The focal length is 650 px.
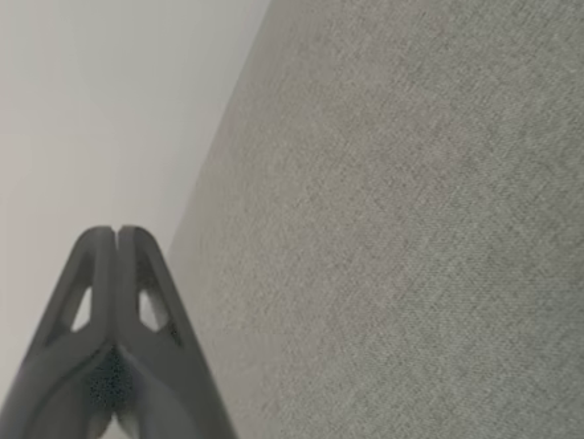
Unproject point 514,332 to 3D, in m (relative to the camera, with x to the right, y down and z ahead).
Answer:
(0.055, 0.028, 0.196)

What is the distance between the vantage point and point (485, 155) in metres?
0.21

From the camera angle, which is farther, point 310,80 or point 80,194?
point 80,194

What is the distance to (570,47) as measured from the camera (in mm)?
187

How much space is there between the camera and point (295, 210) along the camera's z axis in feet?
1.00

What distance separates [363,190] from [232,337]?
0.416ft

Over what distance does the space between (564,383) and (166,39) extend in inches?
17.46

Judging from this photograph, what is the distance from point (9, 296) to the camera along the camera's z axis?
0.63m

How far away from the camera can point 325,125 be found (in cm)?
29.3

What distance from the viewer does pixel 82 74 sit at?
0.53 m

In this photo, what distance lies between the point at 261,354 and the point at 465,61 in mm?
161

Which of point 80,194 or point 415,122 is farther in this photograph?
point 80,194

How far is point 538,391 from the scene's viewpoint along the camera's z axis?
0.616ft

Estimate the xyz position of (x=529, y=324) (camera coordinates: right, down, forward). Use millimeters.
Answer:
(58, 26, 191)

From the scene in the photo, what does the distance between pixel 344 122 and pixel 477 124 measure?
0.07 meters

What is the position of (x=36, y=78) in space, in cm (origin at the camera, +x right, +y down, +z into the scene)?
(-21.3, -11.7, 51.7)

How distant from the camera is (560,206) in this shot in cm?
18.6

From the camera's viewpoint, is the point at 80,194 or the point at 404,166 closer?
the point at 404,166

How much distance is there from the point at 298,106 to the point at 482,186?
0.13 metres

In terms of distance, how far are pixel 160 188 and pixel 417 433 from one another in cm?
44.6

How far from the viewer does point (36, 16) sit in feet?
1.63
